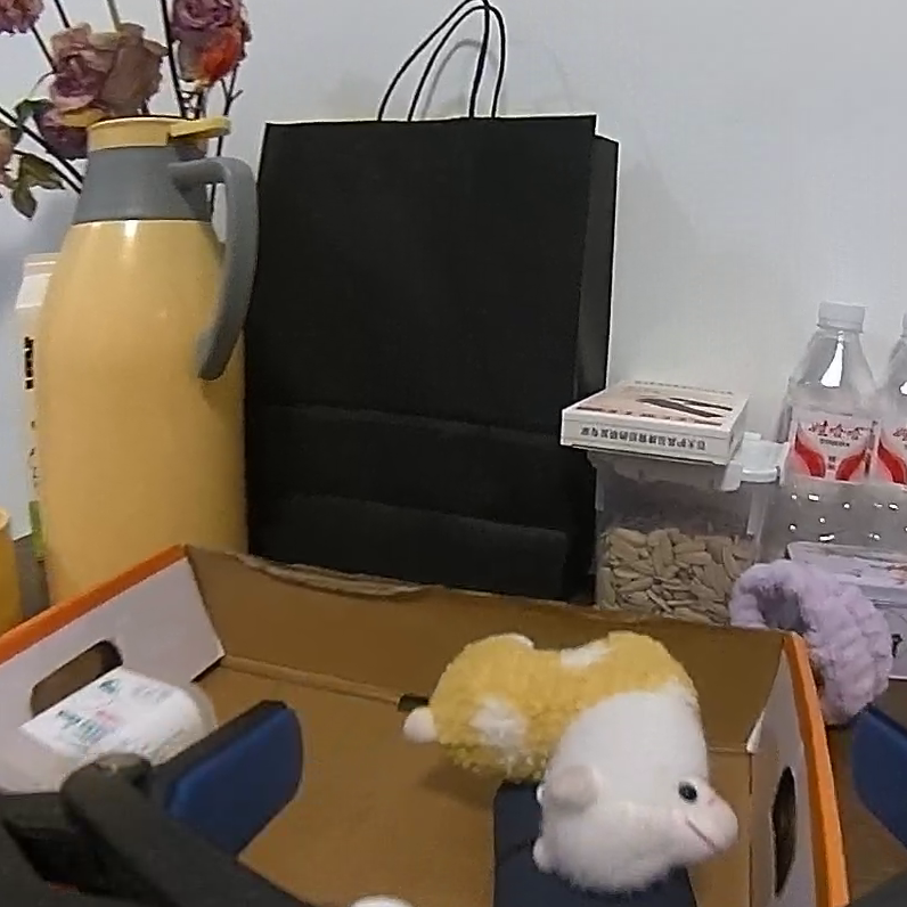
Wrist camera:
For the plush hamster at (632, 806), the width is 0.06 meters.
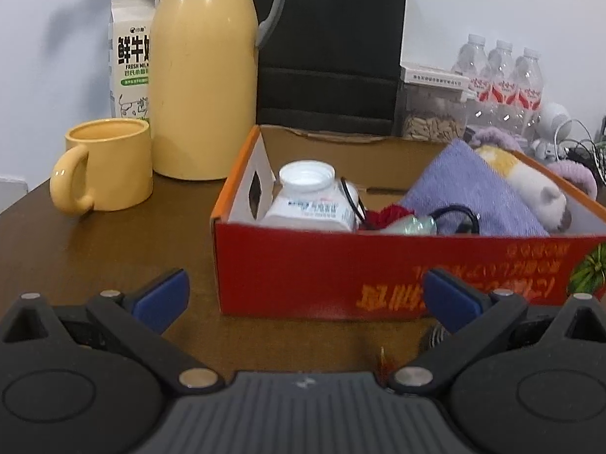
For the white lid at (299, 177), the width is 0.04 meters.
